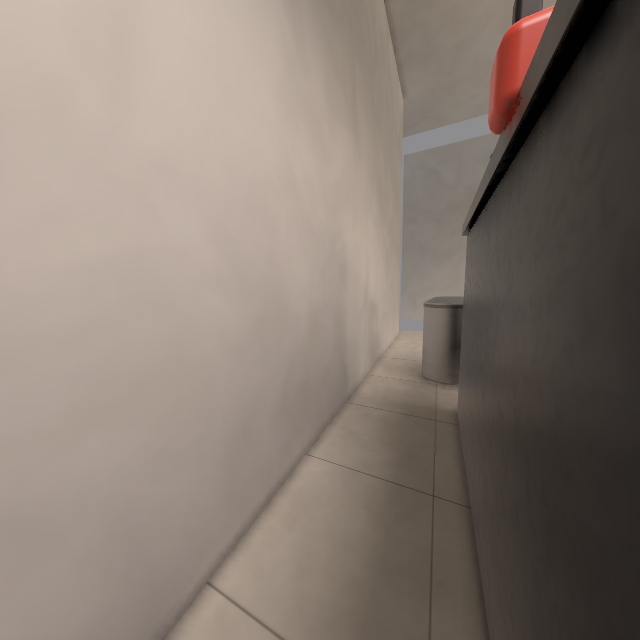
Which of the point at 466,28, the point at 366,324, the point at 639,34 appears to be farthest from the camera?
the point at 466,28

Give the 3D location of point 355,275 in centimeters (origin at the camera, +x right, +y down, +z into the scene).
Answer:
(20.9, -26.2, 140.4)

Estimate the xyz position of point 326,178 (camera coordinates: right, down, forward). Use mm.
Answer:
(27, -596, 1006)

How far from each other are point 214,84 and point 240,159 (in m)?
0.14

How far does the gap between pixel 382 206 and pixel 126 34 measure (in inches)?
73.51

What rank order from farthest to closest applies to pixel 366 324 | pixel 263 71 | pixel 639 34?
pixel 366 324
pixel 263 71
pixel 639 34

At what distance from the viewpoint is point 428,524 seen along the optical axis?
64.9cm

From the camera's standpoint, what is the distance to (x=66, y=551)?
0.33m

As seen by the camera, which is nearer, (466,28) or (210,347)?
(210,347)

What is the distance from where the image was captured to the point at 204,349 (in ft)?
1.67

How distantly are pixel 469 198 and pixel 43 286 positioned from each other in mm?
4549

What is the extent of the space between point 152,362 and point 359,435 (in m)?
0.89

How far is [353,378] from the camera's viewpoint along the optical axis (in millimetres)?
1446

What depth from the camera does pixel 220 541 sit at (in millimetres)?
567

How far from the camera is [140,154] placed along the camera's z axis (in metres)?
0.39

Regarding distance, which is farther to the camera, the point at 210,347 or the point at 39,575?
the point at 210,347

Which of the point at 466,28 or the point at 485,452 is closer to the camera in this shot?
the point at 485,452

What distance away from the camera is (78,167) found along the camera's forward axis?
322mm

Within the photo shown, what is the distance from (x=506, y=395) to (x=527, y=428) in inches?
4.18

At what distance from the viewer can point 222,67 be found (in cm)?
52.1

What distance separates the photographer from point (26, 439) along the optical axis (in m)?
0.29

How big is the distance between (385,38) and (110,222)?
2641mm

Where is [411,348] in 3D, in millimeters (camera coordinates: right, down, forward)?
(911, 284, 2380)
